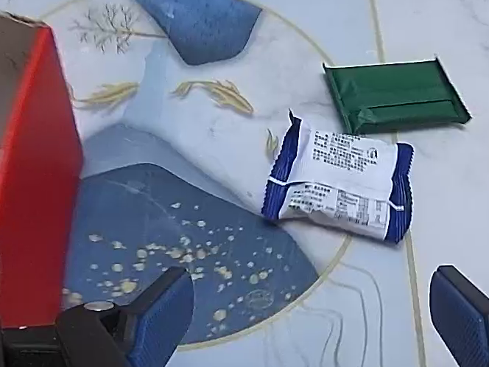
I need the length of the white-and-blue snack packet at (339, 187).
8.0 cm.
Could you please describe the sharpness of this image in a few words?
Slightly soft, with limited fine detail.
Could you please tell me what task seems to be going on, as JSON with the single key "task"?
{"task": "picking up small wrapped packets, probably to place them in the red box"}
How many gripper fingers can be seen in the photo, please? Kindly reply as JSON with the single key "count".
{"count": 2}
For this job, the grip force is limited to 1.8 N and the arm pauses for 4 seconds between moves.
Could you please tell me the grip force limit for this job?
The grip force limit is 1.8 N.
